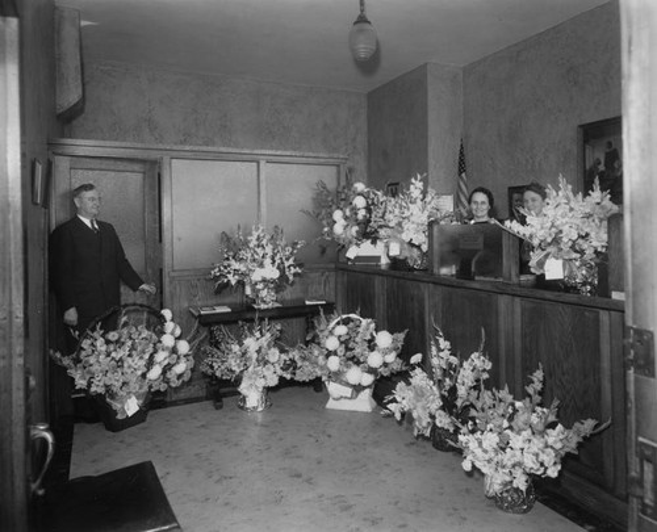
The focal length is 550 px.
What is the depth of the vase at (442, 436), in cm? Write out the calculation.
Edge pixels: (442, 428), (442, 451)
True span ≈ 11.9 cm
Span in the image = 451 - 428 = 23 px
Depth = focal length × true span / span in the image = 550 × 11.9 / 23 = 284.6 cm
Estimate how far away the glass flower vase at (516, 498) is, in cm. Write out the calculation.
Edge pixels: (492, 499), (535, 490)
True span ≈ 17.3 cm
Span in the image = √((535 - 492)² + (499 - 490)²) = 44 px
Depth = focal length × true span / span in the image = 550 × 17.3 / 44 = 216.2 cm
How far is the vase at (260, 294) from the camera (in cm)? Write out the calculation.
Edge pixels: (244, 294), (277, 298)
True span ≈ 23.3 cm
Span in the image = √((277 - 244)² + (298 - 294)²) = 33 px
Depth = focal length × true span / span in the image = 550 × 23.3 / 33 = 388.3 cm
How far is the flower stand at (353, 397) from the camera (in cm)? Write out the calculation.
Edge pixels: (327, 399), (376, 404)
True span ≈ 29.9 cm
Span in the image = √((376 - 327)² + (404 - 399)²) = 49 px
Depth = focal length × true span / span in the image = 550 × 29.9 / 49 = 335.6 cm
